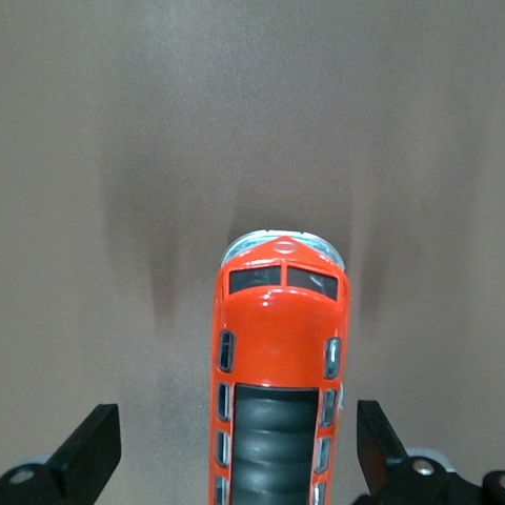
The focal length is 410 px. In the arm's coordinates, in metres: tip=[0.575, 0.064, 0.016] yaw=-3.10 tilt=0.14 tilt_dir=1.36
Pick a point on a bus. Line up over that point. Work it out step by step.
Bus: at (235, 447)
Where the gripper would land: (240, 411)
Offset right in the image ≈ 0.001 m
Offset up in the image ≈ 0.008 m, after correcting for the viewing angle (in raw pixels, the point is below the landing spot)
Image right, in the arm's axes = (cos(yaw), sin(yaw)) = (cos(-3.10), sin(-3.10)) = (-0.999, -0.042)
Image up, in the arm's axes = (-sin(yaw), cos(yaw)) = (0.042, -0.999)
Move = offset right · image right + offset up · image up = 0.001 · (-0.999, -0.042) + 0.008 · (0.042, -0.999) = (-0.001, -0.008) m
Goal = tip + move = (0.575, 0.064) + (-0.001, -0.008) = (0.574, 0.056) m
Length of the move = √((-0.001)² + (-0.008)²) = 0.008 m
Lined up before moving (within 0.02 m)? 0.008 < 0.02, so yes
